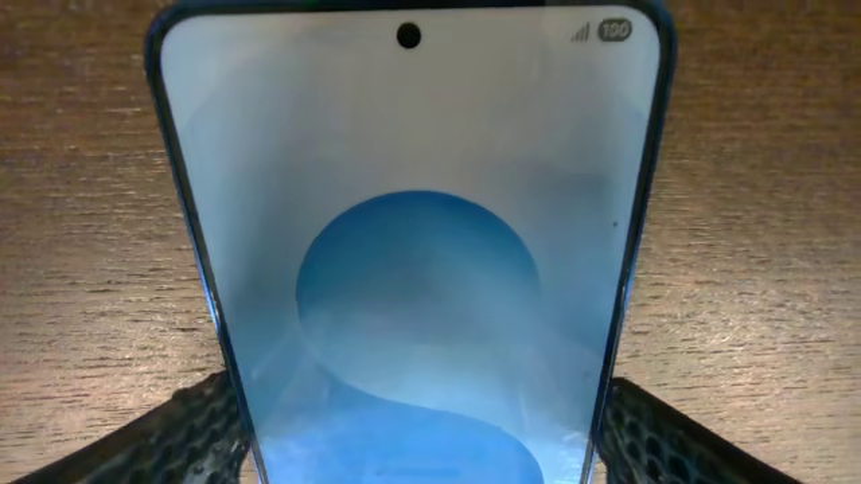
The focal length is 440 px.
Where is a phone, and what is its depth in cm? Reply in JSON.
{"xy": [413, 143], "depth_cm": 6.6}
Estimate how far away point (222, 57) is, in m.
0.061
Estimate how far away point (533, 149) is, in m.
0.067
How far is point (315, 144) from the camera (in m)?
0.066
